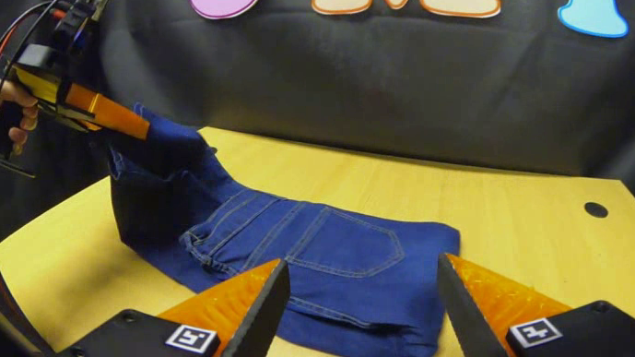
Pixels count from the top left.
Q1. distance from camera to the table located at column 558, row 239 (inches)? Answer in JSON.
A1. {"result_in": 13.5}

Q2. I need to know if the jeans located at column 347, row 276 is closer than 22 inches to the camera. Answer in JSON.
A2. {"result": true}

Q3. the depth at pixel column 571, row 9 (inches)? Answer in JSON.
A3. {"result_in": 11.6}

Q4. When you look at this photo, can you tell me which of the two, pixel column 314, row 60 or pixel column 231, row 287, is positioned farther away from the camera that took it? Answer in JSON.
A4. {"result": "pixel column 314, row 60"}

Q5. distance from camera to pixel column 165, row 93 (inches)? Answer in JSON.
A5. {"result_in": 32.9}

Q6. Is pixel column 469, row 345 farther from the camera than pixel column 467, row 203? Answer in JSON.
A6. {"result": false}

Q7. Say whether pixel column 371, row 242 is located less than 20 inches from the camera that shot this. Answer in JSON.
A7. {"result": true}

